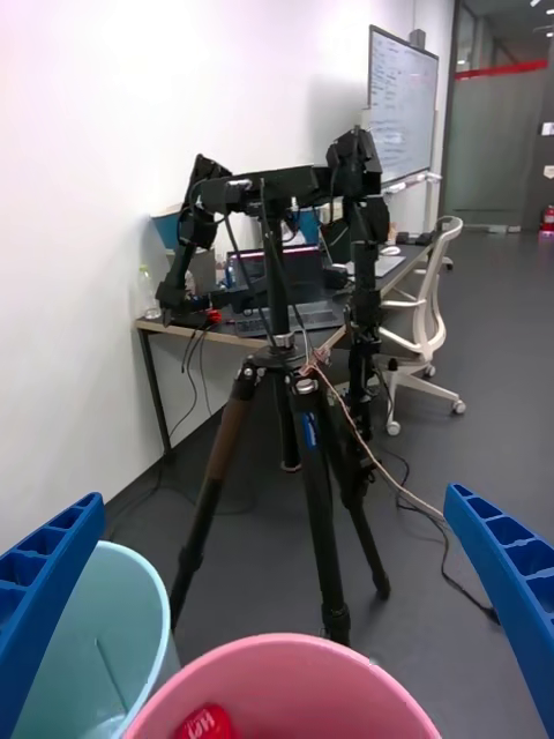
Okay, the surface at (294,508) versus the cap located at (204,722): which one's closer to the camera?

the cap located at (204,722)

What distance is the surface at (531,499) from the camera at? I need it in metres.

1.73 m

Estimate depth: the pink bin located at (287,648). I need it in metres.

0.26 m

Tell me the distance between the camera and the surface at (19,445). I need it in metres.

1.43 m

